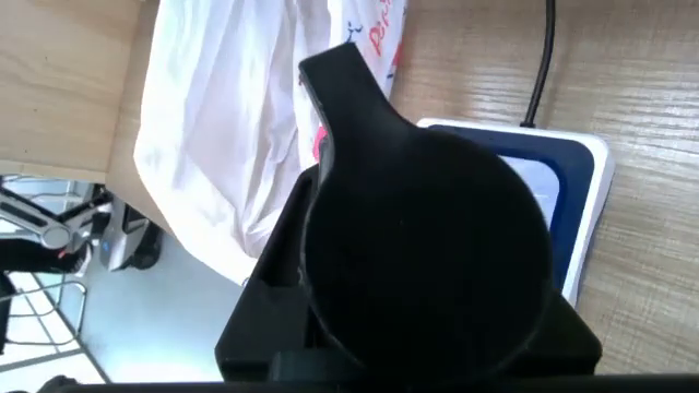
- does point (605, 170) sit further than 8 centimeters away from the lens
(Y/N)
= Y.
